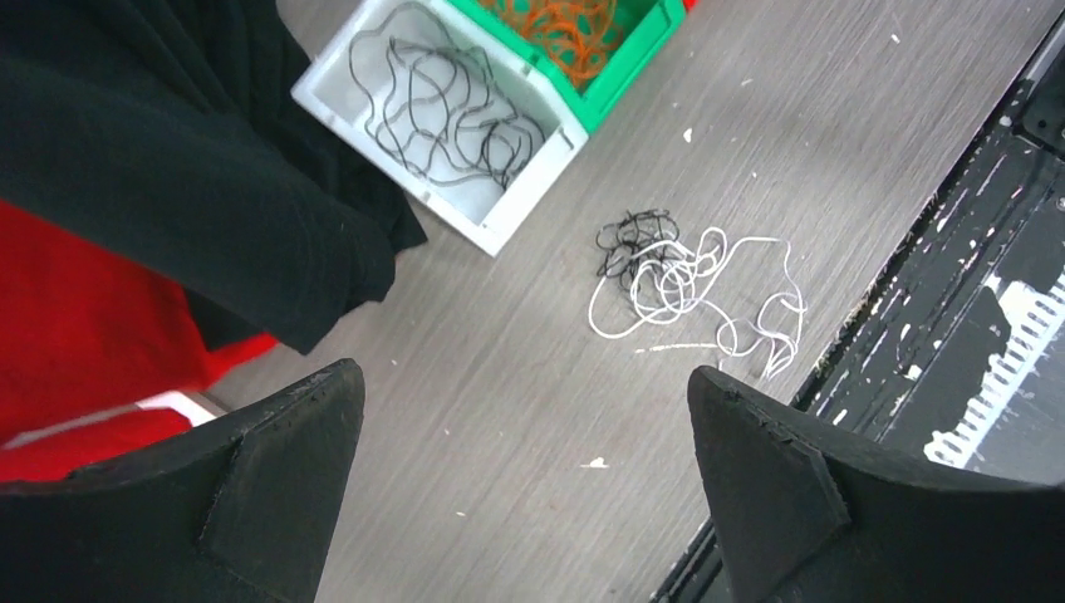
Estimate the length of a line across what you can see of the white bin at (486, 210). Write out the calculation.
Actual span: about 12.1 cm
Edge pixels: (389, 176), (498, 41)
Span in the image = sqrt((498 - 389)^2 + (176 - 41)^2) = 174 px
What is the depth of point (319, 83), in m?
0.383
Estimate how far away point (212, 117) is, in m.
0.194
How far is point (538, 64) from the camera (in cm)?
37.4
